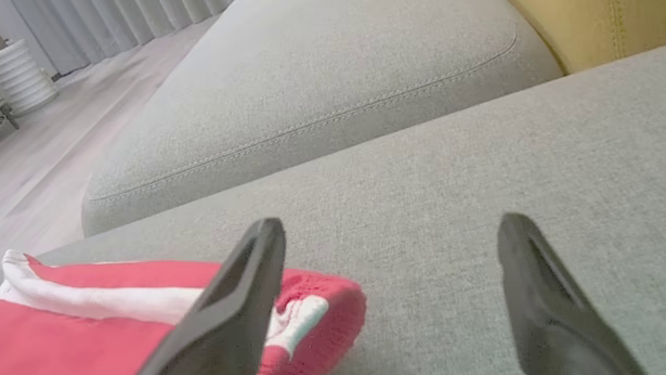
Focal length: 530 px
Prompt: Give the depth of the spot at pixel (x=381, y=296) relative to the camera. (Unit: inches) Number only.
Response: 8.3

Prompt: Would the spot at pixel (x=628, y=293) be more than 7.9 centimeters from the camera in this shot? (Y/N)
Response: Y

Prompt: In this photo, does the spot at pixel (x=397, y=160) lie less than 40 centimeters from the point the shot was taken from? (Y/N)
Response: Y

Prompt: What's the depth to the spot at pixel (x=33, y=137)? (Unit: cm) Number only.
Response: 267.8

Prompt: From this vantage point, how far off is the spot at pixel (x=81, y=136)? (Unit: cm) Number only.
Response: 234.2

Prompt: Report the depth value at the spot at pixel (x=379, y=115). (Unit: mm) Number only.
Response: 525

